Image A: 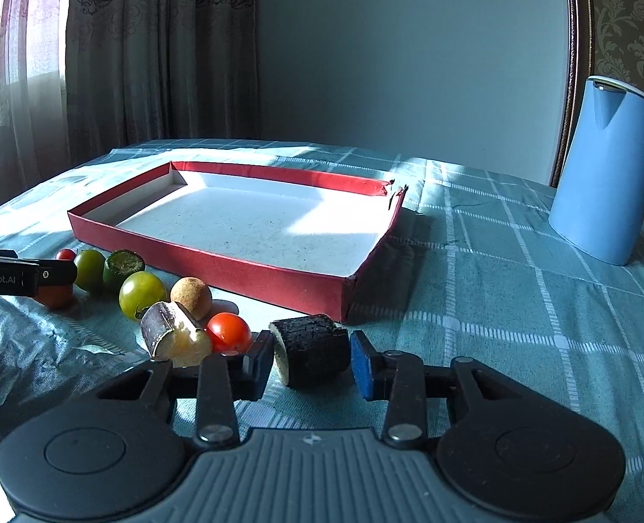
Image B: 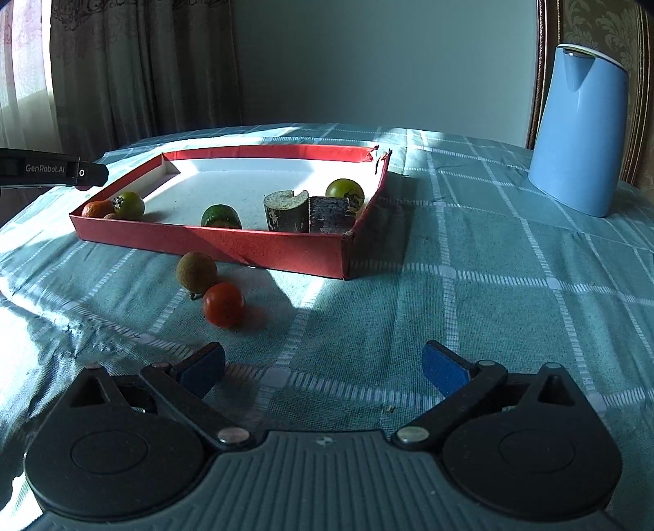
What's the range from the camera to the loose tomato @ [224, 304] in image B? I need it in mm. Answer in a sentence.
The camera is 166 millimeters from the loose tomato @ [224, 304] in image B.
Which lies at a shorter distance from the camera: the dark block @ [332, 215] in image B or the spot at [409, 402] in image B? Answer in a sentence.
The spot at [409, 402] in image B is nearer.
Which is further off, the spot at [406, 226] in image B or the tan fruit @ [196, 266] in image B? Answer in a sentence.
The more distant is the spot at [406, 226] in image B.
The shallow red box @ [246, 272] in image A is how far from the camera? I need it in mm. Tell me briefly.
Approximately 205 millimeters.
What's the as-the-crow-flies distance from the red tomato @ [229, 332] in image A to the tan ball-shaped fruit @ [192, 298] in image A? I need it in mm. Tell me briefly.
Around 41 millimeters.
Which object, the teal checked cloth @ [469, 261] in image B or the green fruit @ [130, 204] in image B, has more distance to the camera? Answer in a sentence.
I'd go with the green fruit.
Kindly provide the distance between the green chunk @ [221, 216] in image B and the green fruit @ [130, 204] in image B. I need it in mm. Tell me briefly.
Roughly 128 millimeters.
